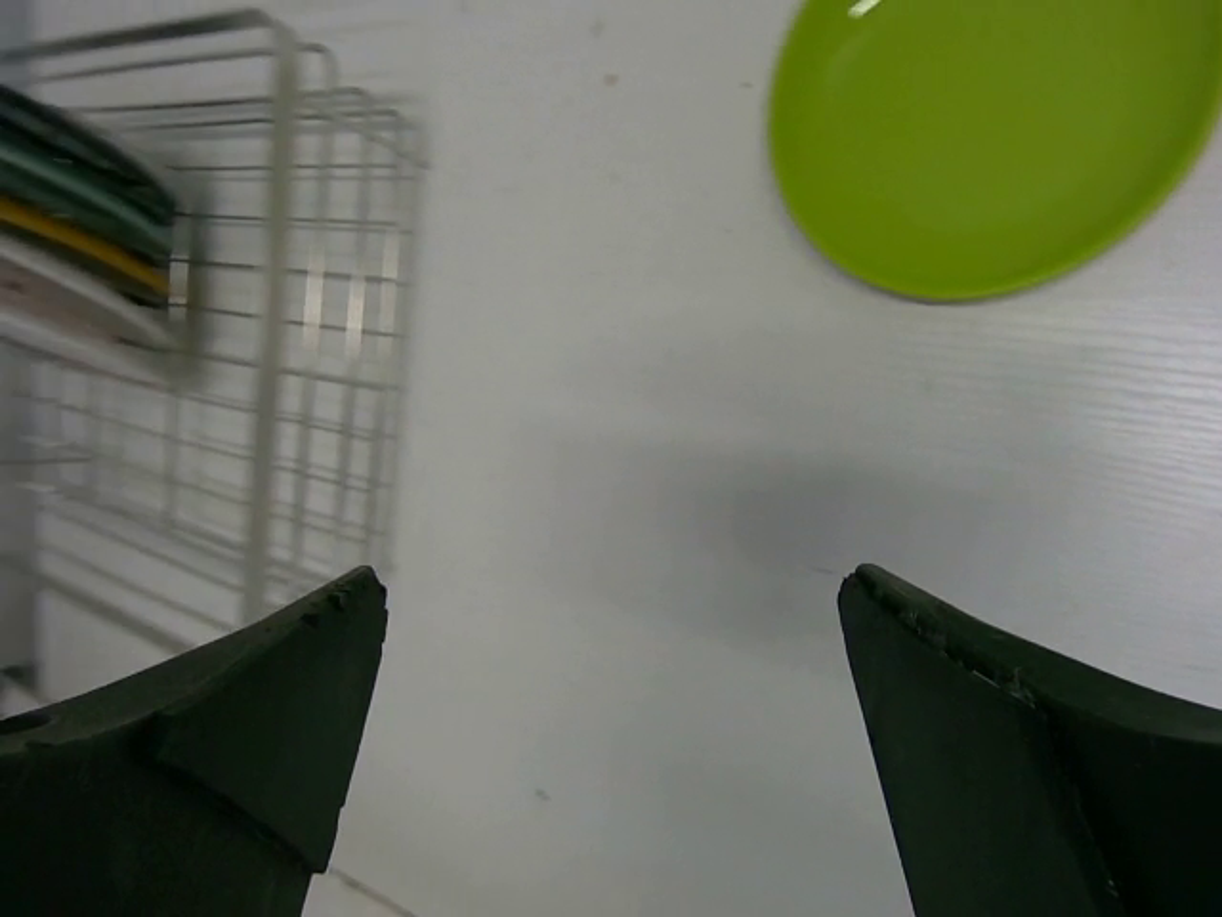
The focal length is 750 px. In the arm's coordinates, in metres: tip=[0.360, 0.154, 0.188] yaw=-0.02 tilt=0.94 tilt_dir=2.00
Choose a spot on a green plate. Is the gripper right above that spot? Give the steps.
Green plate: pixel (969, 144)
Where the gripper would land: (853, 506)
Offset right in the picture: about 0.047 m
Offset up in the picture: about 0.137 m
Picture right, in the arm's axes = (cos(yaw), sin(yaw)) = (cos(-0.02), sin(-0.02)) = (1.000, -0.020)
Picture up, in the arm's axes = (-sin(yaw), cos(yaw)) = (0.020, 1.000)
Move = offset right * picture right + offset up * picture up = 0.047 * (1.000, -0.020) + 0.137 * (0.020, 1.000) = (0.050, 0.136) m
Goal = tip + move = (0.360, 0.154) + (0.050, 0.136) = (0.410, 0.290) m
Distance to move = sqrt(0.050^2 + 0.136^2) = 0.145 m
Lined up (within 0.02 m)? 0.145 >= 0.02, so no
